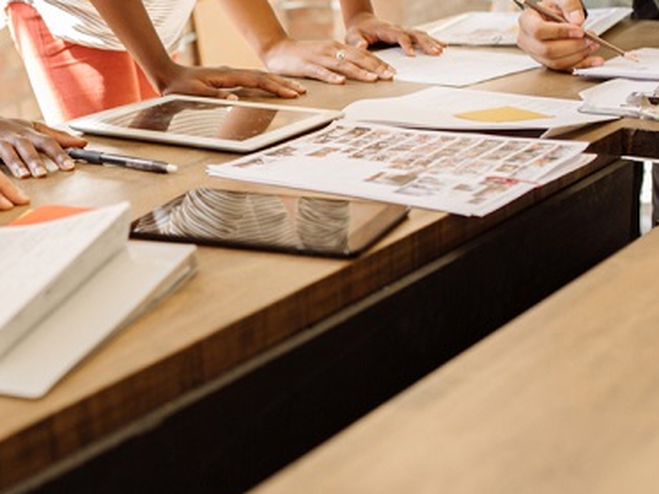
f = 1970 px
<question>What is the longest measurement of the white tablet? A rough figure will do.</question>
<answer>0.2 m</answer>
